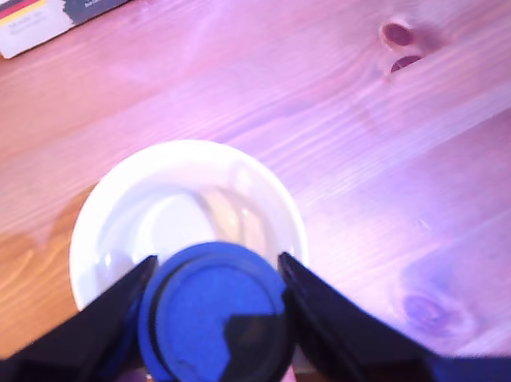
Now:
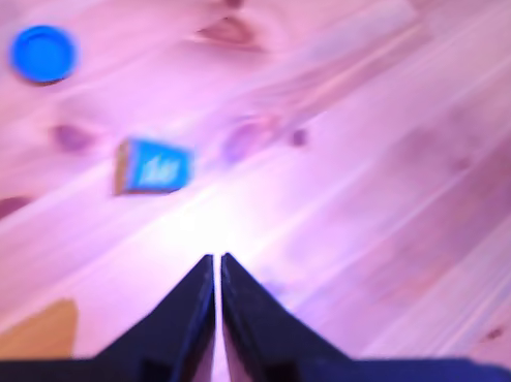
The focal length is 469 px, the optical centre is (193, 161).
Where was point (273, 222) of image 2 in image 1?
out of view
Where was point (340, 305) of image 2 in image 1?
out of view
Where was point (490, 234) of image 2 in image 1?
out of view
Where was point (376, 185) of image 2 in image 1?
out of view
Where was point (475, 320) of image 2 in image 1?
out of view
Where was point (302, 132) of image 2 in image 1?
out of view
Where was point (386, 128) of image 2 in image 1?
out of view
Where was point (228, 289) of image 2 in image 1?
on the gripper
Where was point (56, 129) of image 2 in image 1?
[408, 300]
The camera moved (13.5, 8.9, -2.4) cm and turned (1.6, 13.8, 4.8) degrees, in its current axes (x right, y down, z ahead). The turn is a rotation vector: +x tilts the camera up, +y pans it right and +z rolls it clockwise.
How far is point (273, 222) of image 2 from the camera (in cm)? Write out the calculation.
Same point in image 1: out of view, so can't triangulate
Depth: about 29.9 cm
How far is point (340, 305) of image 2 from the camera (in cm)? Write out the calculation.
Same point in image 1: out of view, so can't triangulate
Depth: about 29.7 cm
